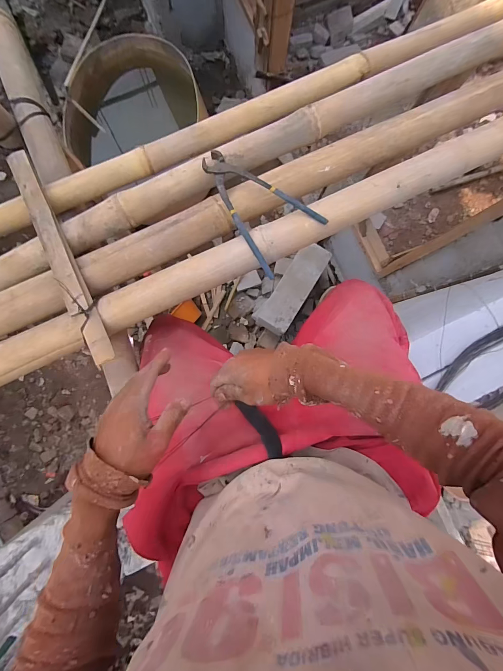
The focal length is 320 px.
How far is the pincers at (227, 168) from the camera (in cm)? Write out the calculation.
Endpoints: (213, 150), (272, 280)
Physical size: about 22.7 cm
Size in the image = sqrt((272 - 213)^2 + (280 - 150)^2) = 143 px
Distance from the camera = focal length * physical size / size in the image = 320 * 22.7 / 143 = 50.8 cm
